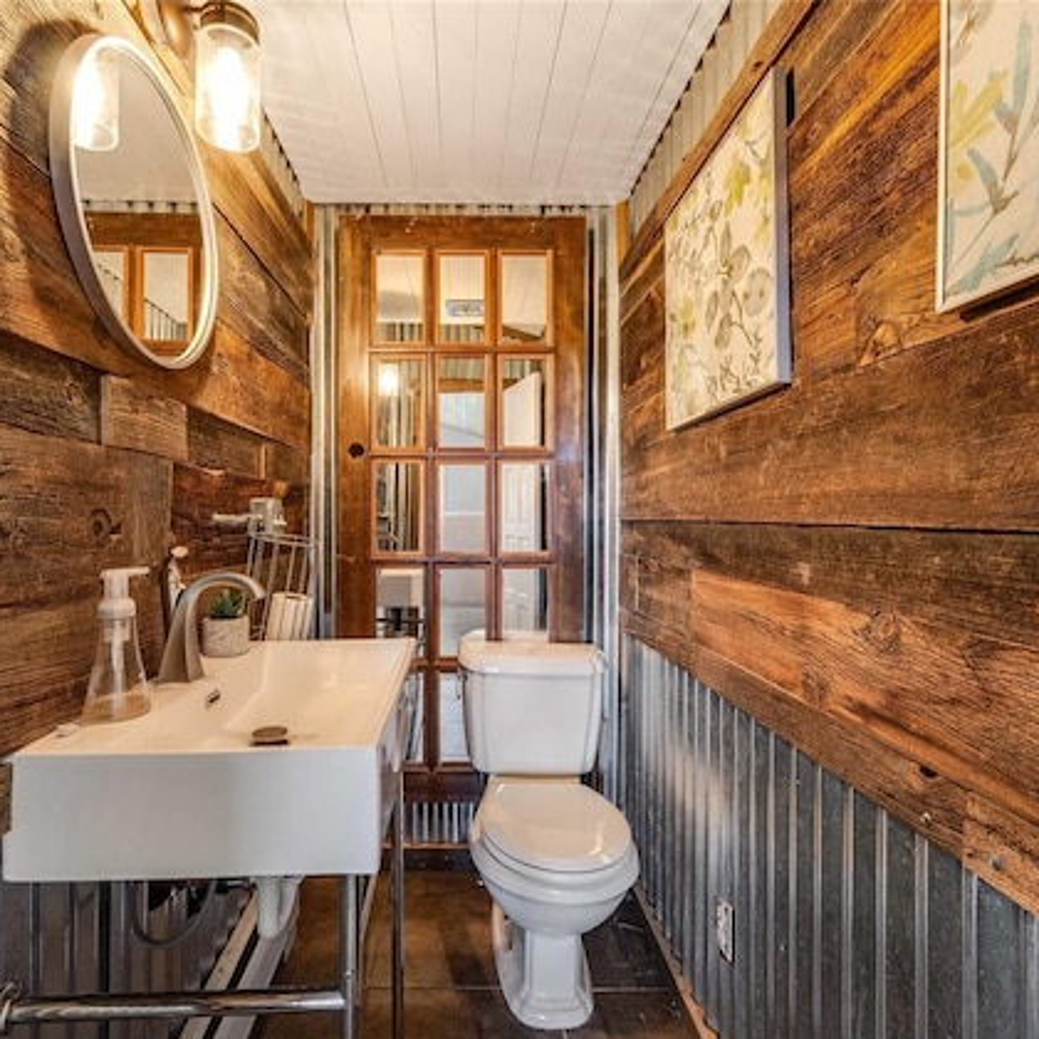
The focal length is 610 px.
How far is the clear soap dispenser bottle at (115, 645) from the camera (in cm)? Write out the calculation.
Endpoints: (116, 568), (115, 722)
True size: about 23.8 cm
Apparent size = sqrt((116 - 115)^2 + (722 - 568)^2) = 154 px
Depth = focal length * true size / apparent size = 610 * 23.8 / 154 = 94.3 cm
